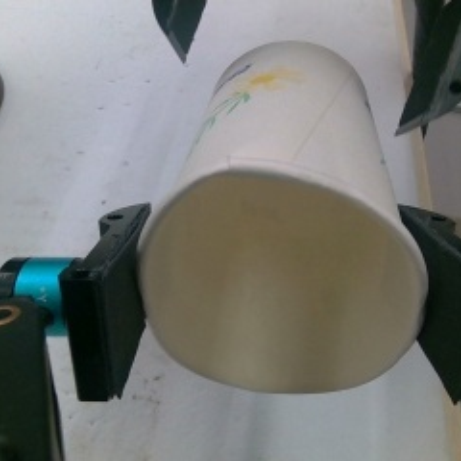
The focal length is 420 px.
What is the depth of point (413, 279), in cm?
7.9
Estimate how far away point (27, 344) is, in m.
0.06
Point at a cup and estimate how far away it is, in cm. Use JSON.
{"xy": [283, 273], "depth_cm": 8.1}
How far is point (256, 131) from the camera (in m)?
0.08
